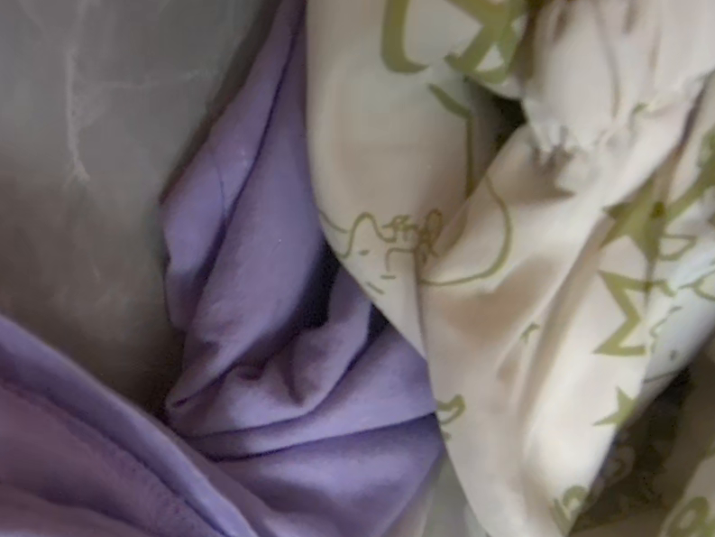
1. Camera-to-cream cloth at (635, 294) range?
135 millimetres.
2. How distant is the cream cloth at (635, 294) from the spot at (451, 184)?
39 millimetres.
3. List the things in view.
A purple cloth, a cream cloth with a green pattern, and a grey veined surface.
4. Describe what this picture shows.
A crumpled purple cloth and a bunched cream cloth with green drawings lie on a grey, marble-like surface.
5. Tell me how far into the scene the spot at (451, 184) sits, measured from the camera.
134 millimetres.
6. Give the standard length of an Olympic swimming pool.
An Olympic swimming pool is 50 metres long.
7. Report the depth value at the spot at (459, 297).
127 millimetres.
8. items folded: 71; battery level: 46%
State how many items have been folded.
71 items
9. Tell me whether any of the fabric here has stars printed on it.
Yes, there are green stars printed on some of the fabric.
